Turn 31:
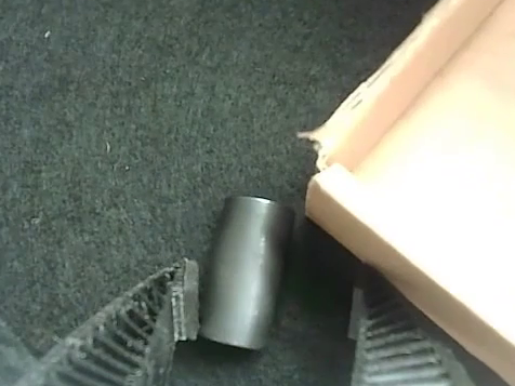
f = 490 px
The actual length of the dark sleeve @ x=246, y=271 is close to 4cm.
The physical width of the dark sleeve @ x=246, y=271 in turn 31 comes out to 2cm.
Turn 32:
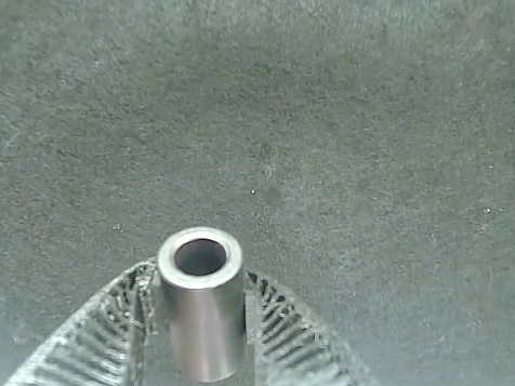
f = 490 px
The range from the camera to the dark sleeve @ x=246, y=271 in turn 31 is 12cm.
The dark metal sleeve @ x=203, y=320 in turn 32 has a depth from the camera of 12cm.
